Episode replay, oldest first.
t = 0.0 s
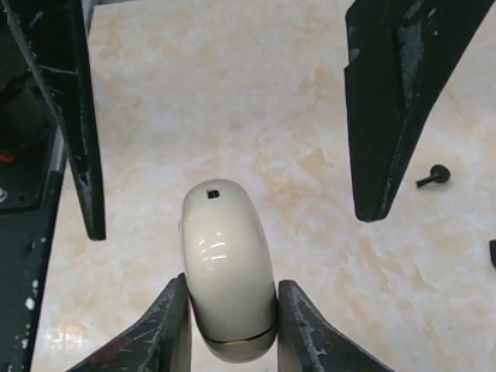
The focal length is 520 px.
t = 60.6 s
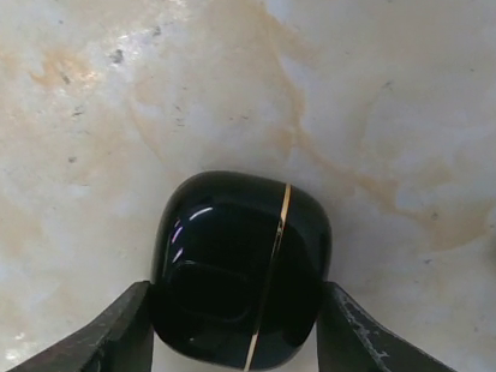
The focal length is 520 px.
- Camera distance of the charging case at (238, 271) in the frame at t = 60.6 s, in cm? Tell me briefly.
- I'd say 12.8 centimeters.
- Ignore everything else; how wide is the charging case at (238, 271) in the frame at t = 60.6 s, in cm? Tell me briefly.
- It's about 4.3 centimeters across.
